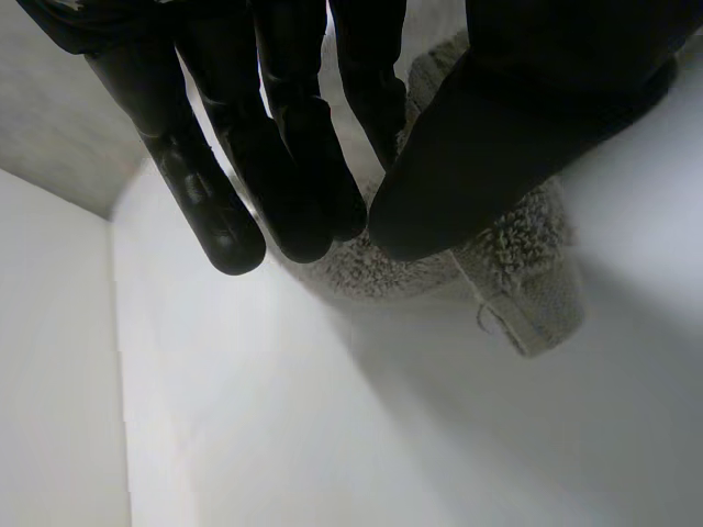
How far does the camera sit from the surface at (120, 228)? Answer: The depth is 0.64 meters.
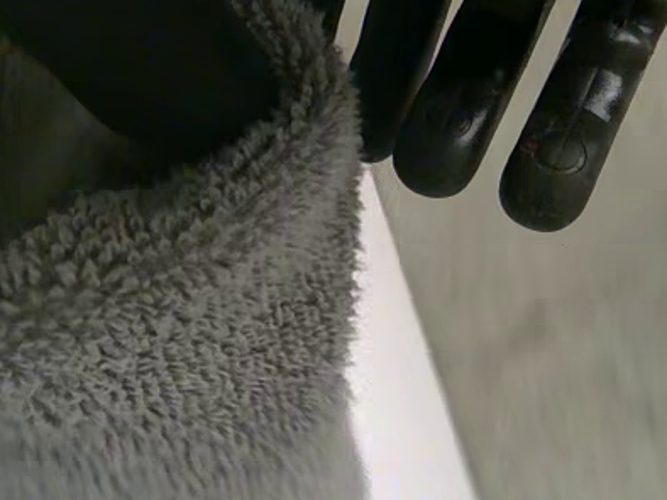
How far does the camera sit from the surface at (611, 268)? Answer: The depth is 0.61 meters.
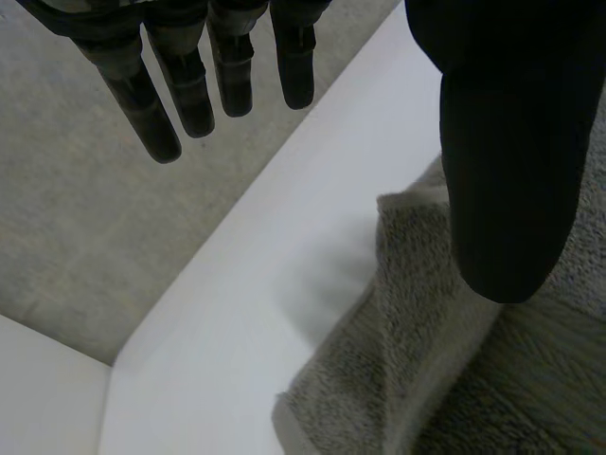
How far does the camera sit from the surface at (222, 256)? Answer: The depth is 0.49 meters.
